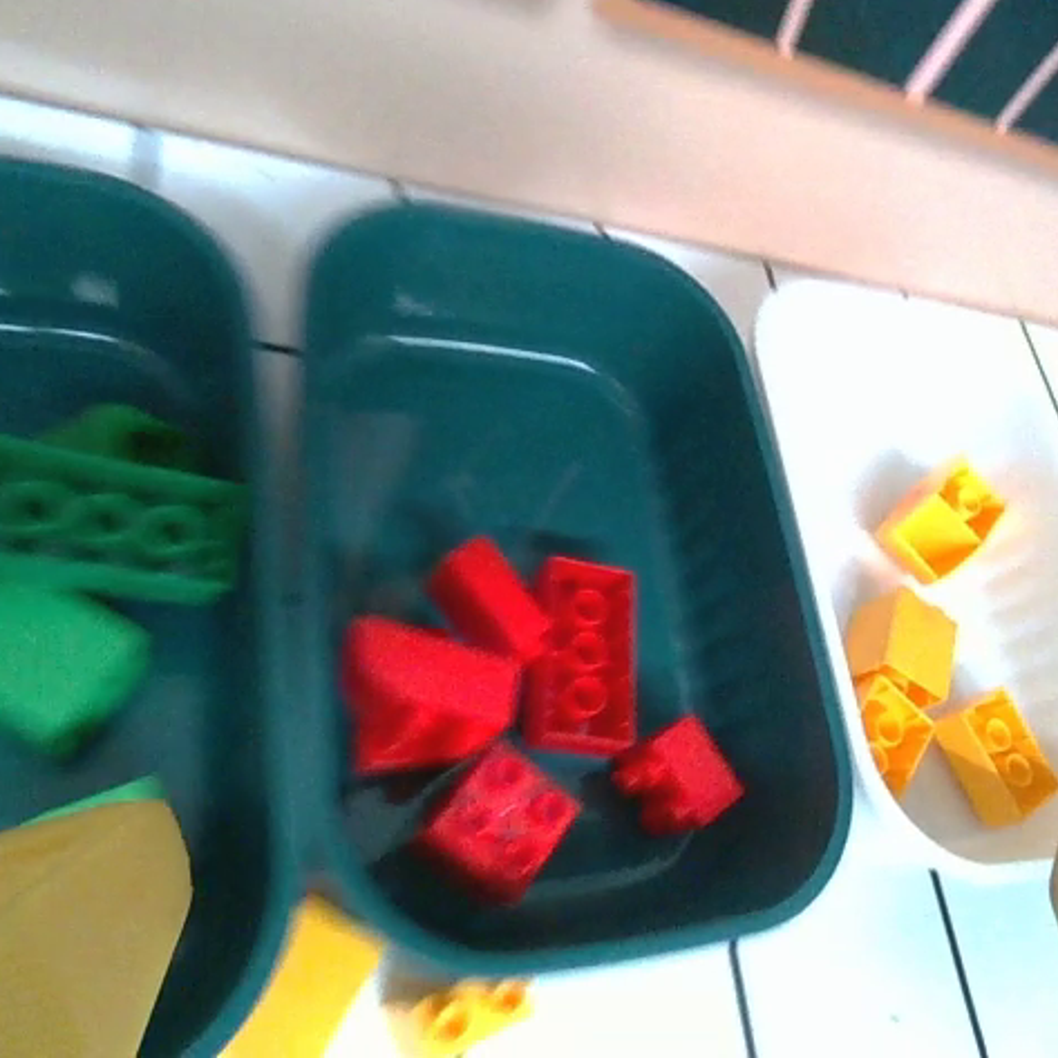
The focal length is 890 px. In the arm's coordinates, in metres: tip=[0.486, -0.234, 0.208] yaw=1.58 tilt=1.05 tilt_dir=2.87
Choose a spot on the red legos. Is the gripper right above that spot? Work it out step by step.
Red legos: pixel (575, 656)
Where the gripper would land: (330, 954)
Offset right in the image ~ 0.069 m
Offset up in the image ~ 0.095 m
Image right, in the arm's axes = (cos(yaw), sin(yaw)) = (cos(1.58), sin(1.58)) = (-0.009, 1.000)
Image up, in the arm's axes = (-sin(yaw), cos(yaw)) = (-1.000, -0.009)
Move = offset right * image right + offset up * image up = 0.069 * (-0.009, 1.000) + 0.095 * (-1.000, -0.009) = (-0.096, 0.068) m
Goal = tip + move = (0.486, -0.234) + (-0.096, 0.068) = (0.390, -0.166) m
Length of the move = sqrt((-0.096)**2 + 0.068**2) = 0.118 m
Lined up (within 0.02 m)? 0.118 >= 0.02, so no
